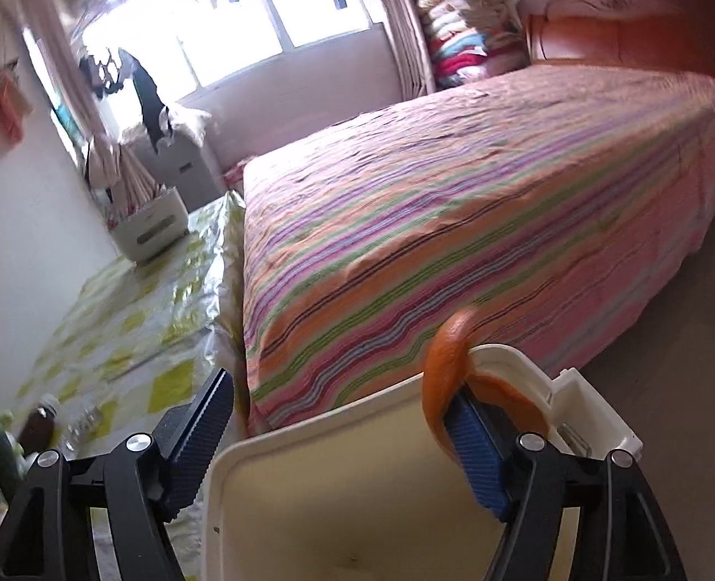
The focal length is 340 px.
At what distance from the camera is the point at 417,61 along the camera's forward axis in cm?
217.8

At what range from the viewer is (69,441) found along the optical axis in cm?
23.6

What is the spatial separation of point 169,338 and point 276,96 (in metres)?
2.478

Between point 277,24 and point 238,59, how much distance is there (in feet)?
1.391

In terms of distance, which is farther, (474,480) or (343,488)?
(343,488)

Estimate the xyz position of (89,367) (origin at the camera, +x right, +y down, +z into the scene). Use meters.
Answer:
(-0.387, 0.115, 0.375)

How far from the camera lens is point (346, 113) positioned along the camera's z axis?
2475 millimetres

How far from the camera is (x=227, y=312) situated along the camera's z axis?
1.302ft

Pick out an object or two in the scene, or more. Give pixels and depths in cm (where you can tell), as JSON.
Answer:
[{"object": "cream bin", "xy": [386, 536]}, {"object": "orange peel", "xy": [444, 374], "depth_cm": 9.6}]

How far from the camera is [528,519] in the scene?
0.048 meters

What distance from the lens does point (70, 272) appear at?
0.967 m

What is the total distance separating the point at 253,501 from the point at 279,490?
0.019 m

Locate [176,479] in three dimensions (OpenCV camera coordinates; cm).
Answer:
(-4.1, 4.4, 6.2)

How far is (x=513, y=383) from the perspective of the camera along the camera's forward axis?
185mm

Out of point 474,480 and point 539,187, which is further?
point 539,187

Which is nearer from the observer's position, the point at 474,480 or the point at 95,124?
the point at 474,480

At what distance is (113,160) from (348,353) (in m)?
1.728

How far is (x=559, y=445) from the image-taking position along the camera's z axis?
152 millimetres
